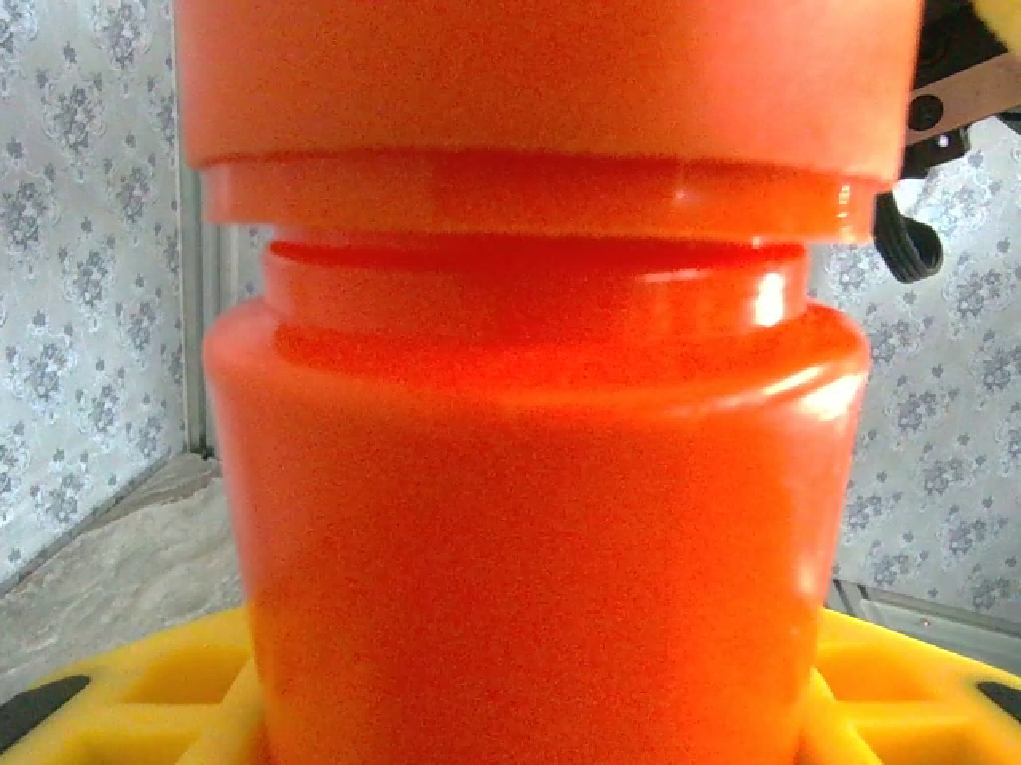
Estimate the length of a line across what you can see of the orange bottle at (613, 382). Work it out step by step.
Real size ≈ 5.4 cm
Endpoints: (211, 382), (862, 382)
Size in pixels = 862 - 211 = 651 px
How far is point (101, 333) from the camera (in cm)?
56.4
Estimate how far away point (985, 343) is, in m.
0.607
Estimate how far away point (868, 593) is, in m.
0.725
